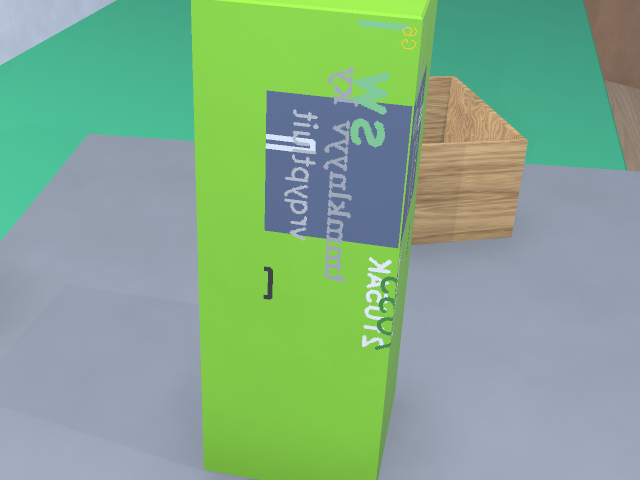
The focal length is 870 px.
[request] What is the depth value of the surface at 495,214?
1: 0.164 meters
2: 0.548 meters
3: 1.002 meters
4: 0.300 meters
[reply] 2
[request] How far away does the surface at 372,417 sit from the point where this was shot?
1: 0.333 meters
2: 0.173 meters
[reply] 1
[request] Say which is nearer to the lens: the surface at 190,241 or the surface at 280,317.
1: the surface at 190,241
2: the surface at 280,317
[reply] 2
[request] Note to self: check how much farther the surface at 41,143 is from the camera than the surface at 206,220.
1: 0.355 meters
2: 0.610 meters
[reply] 1
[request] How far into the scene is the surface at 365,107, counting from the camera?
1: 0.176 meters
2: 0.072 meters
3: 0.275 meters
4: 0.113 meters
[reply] 3
